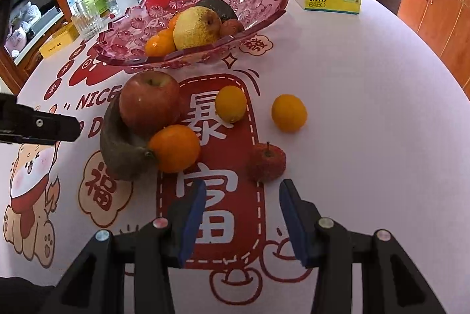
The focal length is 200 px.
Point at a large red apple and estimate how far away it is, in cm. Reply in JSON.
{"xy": [149, 102], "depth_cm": 16.2}
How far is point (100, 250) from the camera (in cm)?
5.3
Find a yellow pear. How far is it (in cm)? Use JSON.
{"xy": [197, 28], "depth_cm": 20.9}
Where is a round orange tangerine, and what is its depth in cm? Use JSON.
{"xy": [174, 148], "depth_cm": 15.0}
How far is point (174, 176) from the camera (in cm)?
17.4
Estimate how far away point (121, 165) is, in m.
0.138
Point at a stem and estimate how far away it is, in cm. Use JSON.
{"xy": [267, 151], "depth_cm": 15.3}
